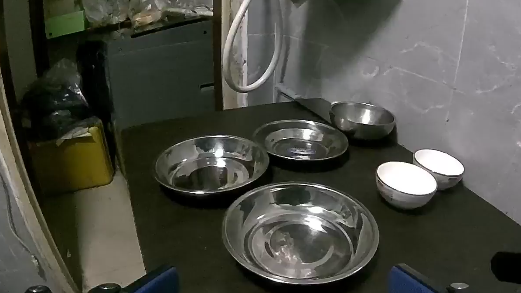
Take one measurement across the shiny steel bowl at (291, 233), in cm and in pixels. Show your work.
Real size ≈ 16.6 cm
Opposite edges: (222, 233), (378, 233)
Size in the image = 378 − 222 = 156 px
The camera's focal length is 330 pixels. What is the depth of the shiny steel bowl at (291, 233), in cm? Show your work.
Distance from the camera = focal length × real size / size in the image = 330 × 16.6 / 156 = 35.1 cm
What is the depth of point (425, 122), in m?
0.55
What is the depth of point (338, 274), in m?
0.31
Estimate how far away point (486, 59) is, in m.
0.40
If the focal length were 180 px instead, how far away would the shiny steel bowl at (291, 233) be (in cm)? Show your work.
Distance from the camera = focal length × real size / size in the image = 180 × 16.6 / 156 = 19.2 cm
